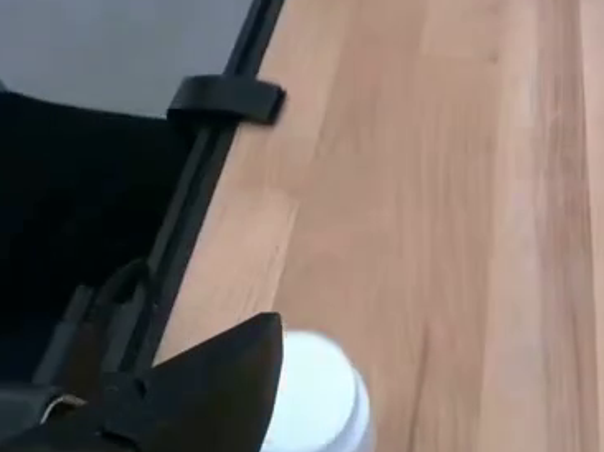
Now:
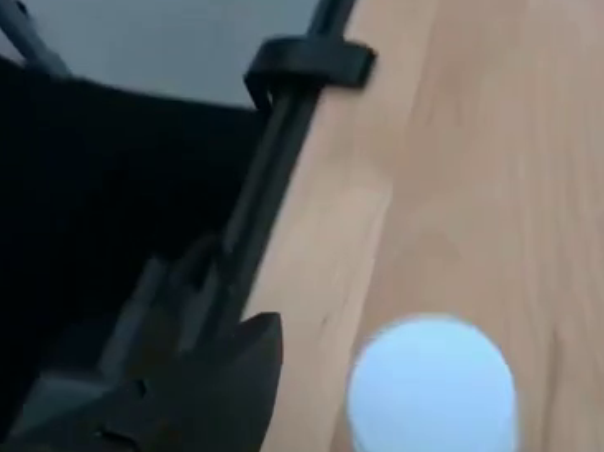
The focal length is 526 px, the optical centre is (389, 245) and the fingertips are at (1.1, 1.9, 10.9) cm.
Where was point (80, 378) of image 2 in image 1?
[17, 390]
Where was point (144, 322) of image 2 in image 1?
[74, 339]
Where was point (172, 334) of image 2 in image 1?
[100, 348]
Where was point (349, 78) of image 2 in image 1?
[261, 115]
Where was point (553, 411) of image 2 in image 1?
[421, 398]
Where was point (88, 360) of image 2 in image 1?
[22, 374]
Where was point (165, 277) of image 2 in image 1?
[92, 300]
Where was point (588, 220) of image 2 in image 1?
[460, 236]
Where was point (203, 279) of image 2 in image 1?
[131, 296]
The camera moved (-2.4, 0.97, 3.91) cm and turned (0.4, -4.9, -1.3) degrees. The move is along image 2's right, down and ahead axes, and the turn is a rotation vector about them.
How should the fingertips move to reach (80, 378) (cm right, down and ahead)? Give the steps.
Same point in image 1: (17, 390)
Lens distortion: small
Without the rotation = (17, 390) rotated by (-0.4, 4.9, 1.3) degrees = (77, 378)
Disparity in x = 77 - 80 = -3 px, too small to triangulate
Depth by eye: about 14.0 cm
Right of the camera = (x - centre x) * depth / focal length = (80 - 389) * 14.0 / 526 = -8.2 cm
Down from the camera = (y - centre y) * depth / focal length = (378 - 245) * 14.0 / 526 = 3.5 cm
From the fingertips = (right, down, depth) - fingertips = (-8.2, 3.5, 14.0) - (1.1, 1.9, 10.9) = (-9.3, 1.6, 3.1) cm
Between the fingers? no
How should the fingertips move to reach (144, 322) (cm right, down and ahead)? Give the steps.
Same point in image 1: (74, 339)
Lens distortion: small, but the point shifts too little to triangulate reliably
Depth by eye: about 16.0 cm
Right of the camera = (x - centre x) * depth / focal length = (144 - 389) * 16.0 / 526 = -7.5 cm
Down from the camera = (y - centre y) * depth / focal length = (322 - 245) * 16.0 / 526 = 2.3 cm
From the fingertips = (right, down, depth) - fingertips = (-7.5, 2.3, 16.0) - (1.1, 1.9, 10.9) = (-8.6, 0.4, 5.1) cm
Between the fingers? no
